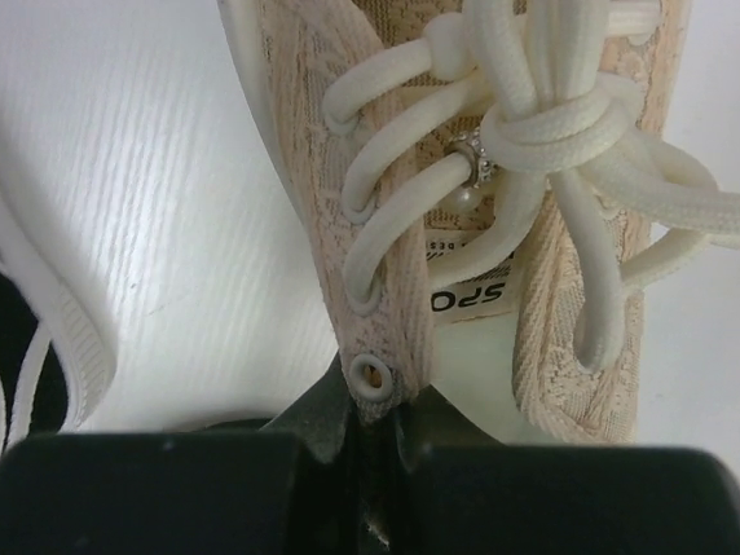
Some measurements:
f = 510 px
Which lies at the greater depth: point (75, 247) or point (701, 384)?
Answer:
point (701, 384)
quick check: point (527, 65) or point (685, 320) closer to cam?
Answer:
point (527, 65)
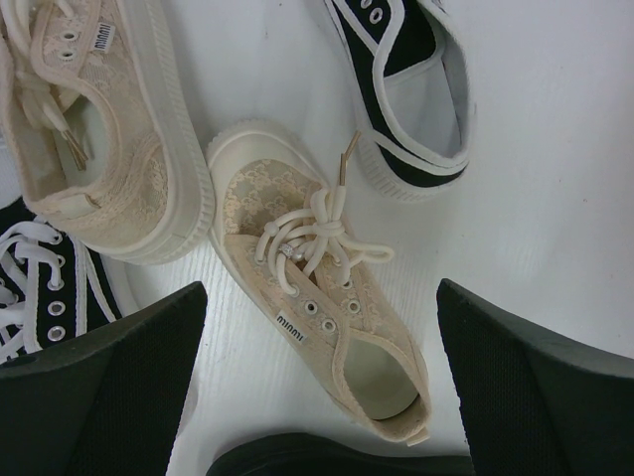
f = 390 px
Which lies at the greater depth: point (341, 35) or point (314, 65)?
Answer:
point (314, 65)
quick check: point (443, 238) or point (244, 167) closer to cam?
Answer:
point (244, 167)
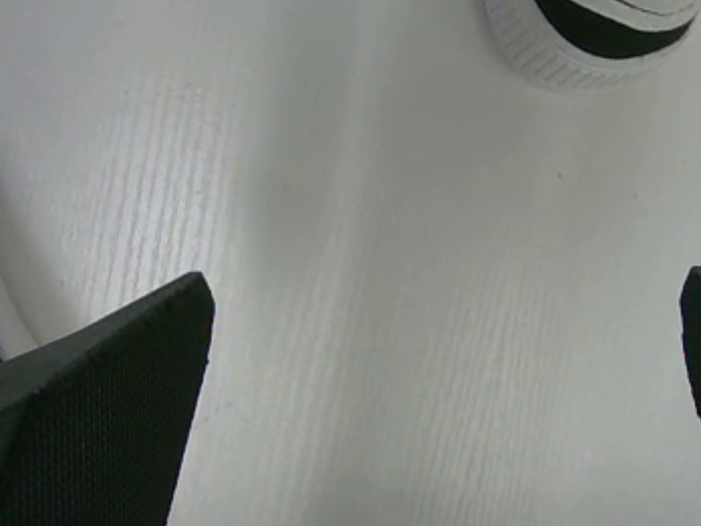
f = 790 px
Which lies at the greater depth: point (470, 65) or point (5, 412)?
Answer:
point (470, 65)
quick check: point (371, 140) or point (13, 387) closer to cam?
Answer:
point (13, 387)
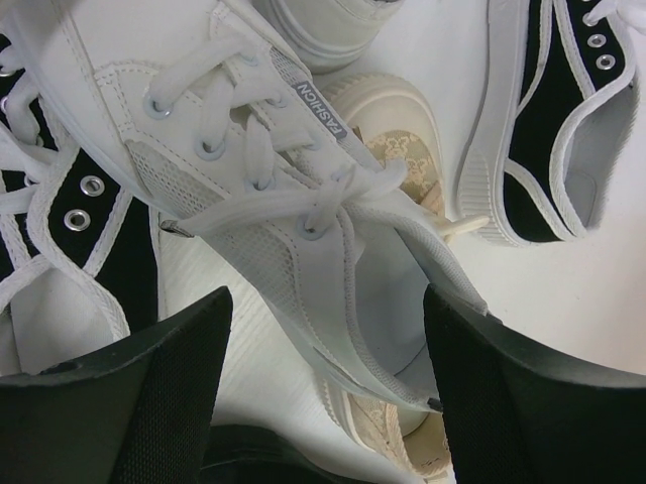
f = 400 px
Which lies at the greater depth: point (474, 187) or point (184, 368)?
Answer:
point (474, 187)
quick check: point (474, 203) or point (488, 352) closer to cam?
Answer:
point (488, 352)
